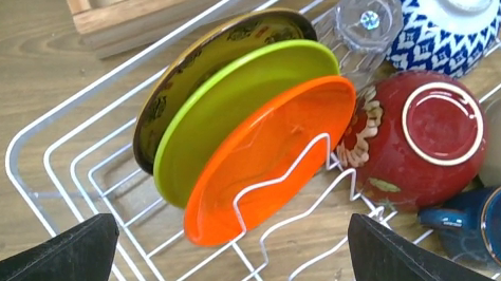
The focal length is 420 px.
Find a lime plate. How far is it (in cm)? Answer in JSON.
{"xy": [225, 98], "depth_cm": 25.8}
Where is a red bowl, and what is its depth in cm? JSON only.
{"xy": [431, 135], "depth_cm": 28.4}
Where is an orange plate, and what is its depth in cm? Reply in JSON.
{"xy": [267, 156], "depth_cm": 27.1}
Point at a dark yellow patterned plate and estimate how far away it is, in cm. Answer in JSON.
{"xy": [185, 72], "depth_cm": 25.2}
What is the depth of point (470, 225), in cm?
28.7
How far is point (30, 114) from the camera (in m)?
0.351
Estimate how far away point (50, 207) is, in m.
0.343
